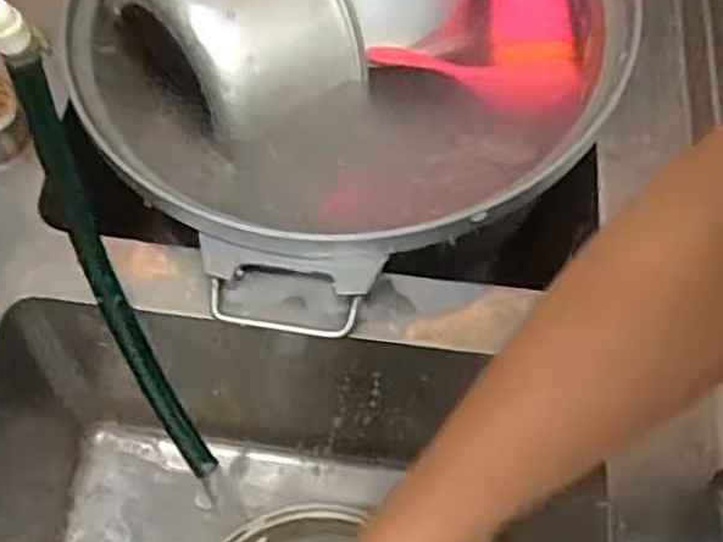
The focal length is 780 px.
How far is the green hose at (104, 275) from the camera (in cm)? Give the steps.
Opposite edges: (15, 58), (197, 475)
Actual size ~ 31.8 cm
Size in pixels = sqrt((197 - 15)**2 + (475 - 58)**2) = 455 px
Depth = focal length * actual size / size in pixels = 780 * 31.8 / 455 = 54.5 cm
